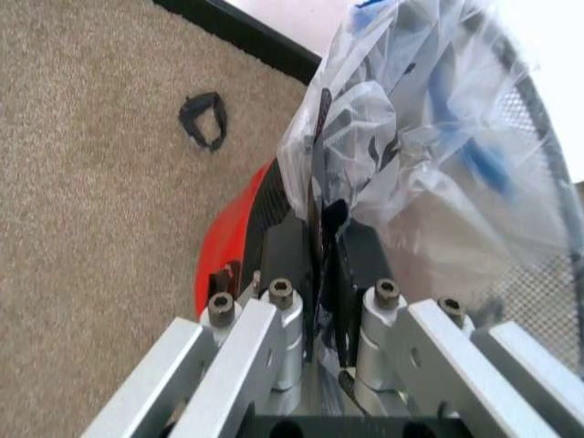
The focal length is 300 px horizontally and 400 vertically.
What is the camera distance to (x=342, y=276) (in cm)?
10.2

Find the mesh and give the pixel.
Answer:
(538, 182)

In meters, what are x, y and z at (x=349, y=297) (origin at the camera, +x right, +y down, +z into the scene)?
(0.019, 0.019, 0.096)

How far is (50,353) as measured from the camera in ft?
1.00

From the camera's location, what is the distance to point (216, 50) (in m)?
0.43

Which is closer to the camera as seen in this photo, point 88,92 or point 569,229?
point 569,229

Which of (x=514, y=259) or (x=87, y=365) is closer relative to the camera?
(x=514, y=259)

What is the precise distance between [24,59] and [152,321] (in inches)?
10.45

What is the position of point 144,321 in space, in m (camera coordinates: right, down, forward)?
(-0.171, 0.088, 0.344)

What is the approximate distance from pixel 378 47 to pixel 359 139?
3.5 cm

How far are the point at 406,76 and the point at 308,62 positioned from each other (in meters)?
0.33

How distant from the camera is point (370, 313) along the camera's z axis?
0.290 feet

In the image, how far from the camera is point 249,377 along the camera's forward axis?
0.218ft

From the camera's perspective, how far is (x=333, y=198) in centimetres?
11.1

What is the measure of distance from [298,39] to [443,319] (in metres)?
0.41

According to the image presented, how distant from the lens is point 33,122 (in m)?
0.33

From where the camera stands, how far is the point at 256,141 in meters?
0.44

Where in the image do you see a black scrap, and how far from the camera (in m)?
(205, 119), 0.411 m
